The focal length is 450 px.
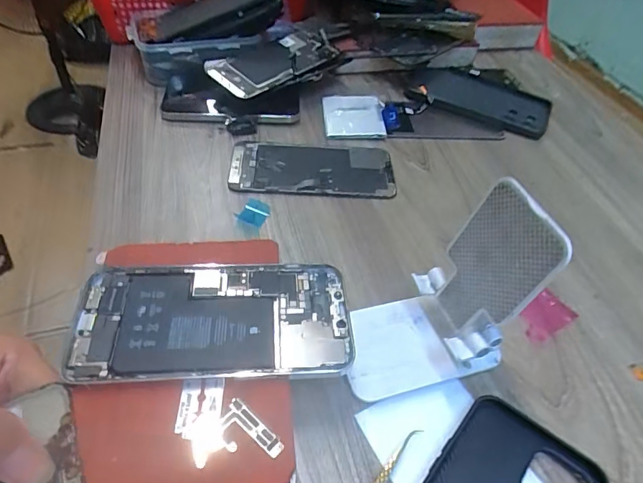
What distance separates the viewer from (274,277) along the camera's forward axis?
11.51 inches

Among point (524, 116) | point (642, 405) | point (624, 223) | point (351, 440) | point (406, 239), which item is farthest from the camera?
point (524, 116)

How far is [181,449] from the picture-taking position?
223 millimetres

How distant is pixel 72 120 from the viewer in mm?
1566

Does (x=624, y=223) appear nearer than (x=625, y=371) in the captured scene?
No

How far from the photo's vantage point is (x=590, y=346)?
32.7cm

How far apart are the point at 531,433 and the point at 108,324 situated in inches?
10.24

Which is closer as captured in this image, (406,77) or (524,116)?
(524,116)

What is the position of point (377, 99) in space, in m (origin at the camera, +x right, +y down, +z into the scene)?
(0.062, -0.158, 0.502)

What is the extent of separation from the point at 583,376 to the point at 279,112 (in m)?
0.351

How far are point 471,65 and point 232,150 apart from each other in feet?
1.140

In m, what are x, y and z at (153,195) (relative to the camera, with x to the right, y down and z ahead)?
(-0.152, -0.041, 0.406)

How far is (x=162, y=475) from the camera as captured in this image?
0.214m

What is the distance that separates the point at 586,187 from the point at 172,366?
0.415m

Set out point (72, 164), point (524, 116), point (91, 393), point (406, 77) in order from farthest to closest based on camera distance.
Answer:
point (72, 164)
point (406, 77)
point (524, 116)
point (91, 393)

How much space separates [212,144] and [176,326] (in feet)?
0.802

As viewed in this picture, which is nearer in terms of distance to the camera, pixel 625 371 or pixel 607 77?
pixel 625 371

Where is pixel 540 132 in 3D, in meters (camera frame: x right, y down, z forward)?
(0.242, -0.120, 0.498)

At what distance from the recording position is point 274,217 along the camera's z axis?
38.6 centimetres

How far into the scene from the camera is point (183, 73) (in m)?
0.529

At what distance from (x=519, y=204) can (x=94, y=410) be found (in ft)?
0.819

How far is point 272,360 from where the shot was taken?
0.253 m

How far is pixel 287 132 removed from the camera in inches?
18.68
